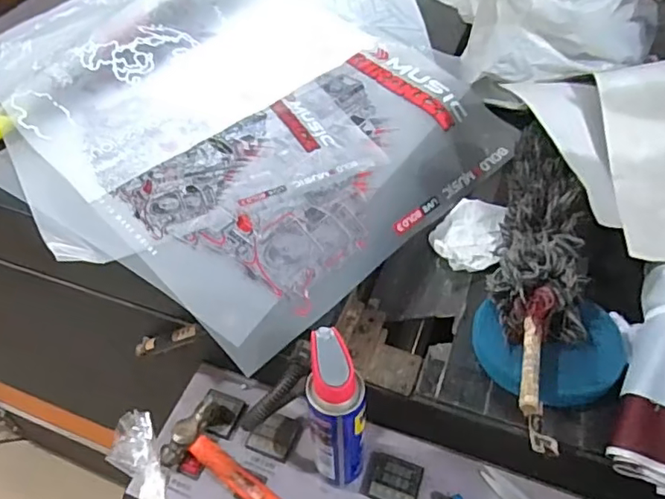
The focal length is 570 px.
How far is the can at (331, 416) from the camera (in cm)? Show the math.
Edges: (326, 326), (347, 485)
Physical size ~ 15.2 cm
Size in pixels = sqrt((347 - 326)**2 + (485 - 326)**2) = 160 px
Depth = focal length * physical size / size in pixels = 570 * 15.2 / 160 = 54.1 cm
